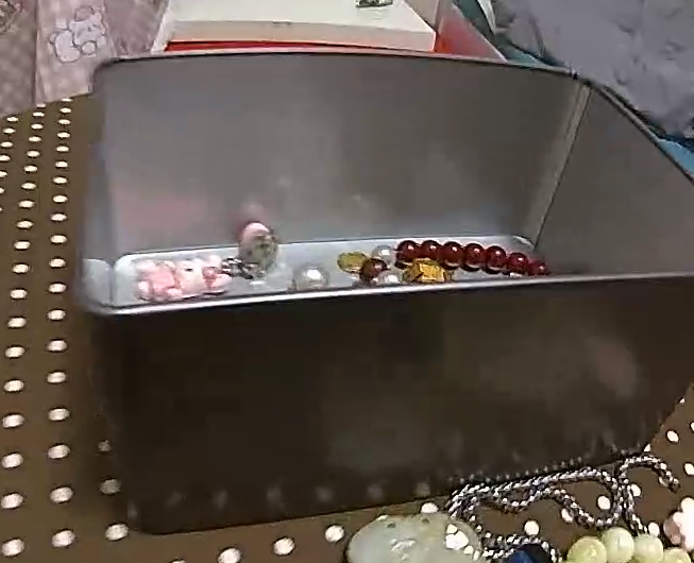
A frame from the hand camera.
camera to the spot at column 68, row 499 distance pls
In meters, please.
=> 0.132 m
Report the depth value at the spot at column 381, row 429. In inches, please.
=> 4.9 in
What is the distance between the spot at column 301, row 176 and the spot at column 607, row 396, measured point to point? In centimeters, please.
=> 10.4 cm
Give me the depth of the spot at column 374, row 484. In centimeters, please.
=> 13.8 cm
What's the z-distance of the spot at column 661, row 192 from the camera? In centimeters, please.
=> 16.1 cm
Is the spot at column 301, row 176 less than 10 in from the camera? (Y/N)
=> Y
